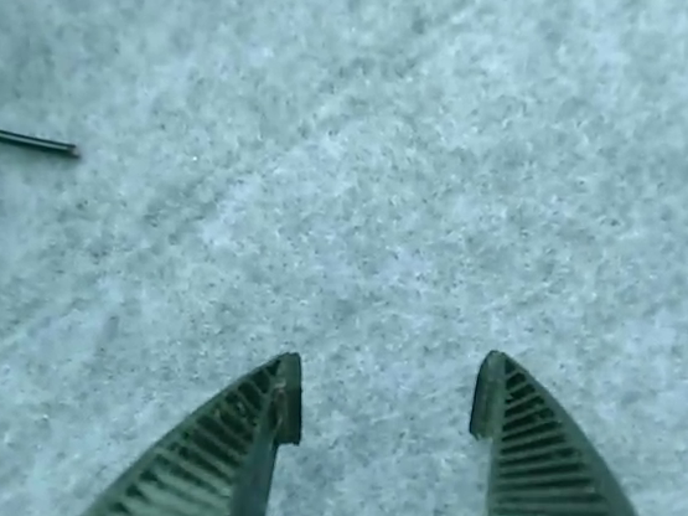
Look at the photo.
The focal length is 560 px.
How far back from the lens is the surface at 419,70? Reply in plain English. Depth: 14.0 centimeters.
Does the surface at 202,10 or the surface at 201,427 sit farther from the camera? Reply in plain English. The surface at 202,10 sits farther back.
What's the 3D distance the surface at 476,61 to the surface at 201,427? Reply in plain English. 10.5 centimeters or so.
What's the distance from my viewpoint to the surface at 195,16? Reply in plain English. Its depth is about 14.9 centimeters.
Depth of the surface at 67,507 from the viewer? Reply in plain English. It's 14.2 centimeters away.
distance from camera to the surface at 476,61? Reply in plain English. 13.8 centimeters or so.
